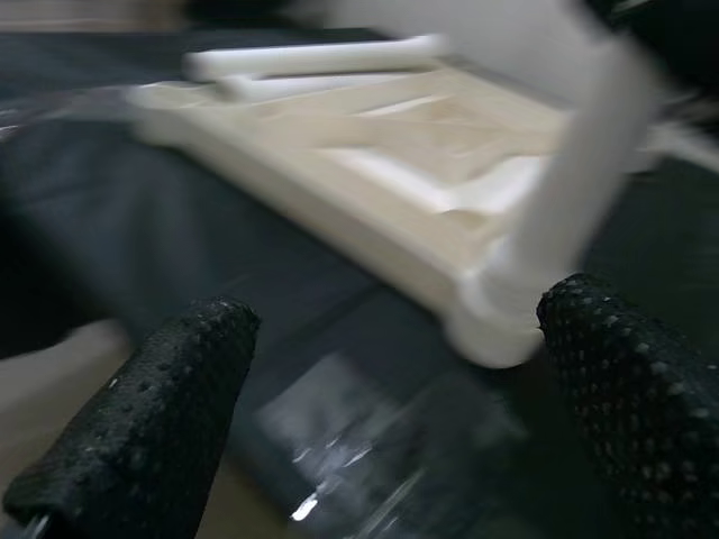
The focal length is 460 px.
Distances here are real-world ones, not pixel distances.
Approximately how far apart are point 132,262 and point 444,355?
0.622 feet

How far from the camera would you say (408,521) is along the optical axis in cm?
17.7

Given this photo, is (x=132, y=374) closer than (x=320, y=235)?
Yes

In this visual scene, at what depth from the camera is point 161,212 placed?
308mm

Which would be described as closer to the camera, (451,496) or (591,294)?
(591,294)

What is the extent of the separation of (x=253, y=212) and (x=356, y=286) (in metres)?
0.099

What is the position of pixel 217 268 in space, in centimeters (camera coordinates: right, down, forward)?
(-8.7, -0.1, 27.5)

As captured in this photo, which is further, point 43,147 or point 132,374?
point 43,147

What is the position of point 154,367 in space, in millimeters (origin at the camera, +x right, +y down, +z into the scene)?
(-30, 14, 67)

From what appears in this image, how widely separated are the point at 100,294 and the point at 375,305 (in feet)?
0.527

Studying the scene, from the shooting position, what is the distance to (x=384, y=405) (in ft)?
0.717

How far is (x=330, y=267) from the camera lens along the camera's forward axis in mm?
293

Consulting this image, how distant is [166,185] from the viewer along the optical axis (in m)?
0.334

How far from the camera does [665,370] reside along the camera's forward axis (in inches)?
2.54

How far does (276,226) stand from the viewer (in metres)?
0.317

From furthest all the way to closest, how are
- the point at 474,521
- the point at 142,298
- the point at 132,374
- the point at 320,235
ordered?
the point at 320,235
the point at 142,298
the point at 474,521
the point at 132,374

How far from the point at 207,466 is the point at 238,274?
21.2 cm

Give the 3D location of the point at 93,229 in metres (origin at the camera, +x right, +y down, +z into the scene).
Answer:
(-0.170, -0.026, 0.288)

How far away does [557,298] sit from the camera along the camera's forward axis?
0.091 metres

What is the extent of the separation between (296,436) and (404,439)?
49mm

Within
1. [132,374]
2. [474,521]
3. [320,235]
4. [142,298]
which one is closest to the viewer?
[132,374]

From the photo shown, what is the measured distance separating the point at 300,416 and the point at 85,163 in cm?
26.7

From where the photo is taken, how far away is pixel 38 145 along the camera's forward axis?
34.9 centimetres
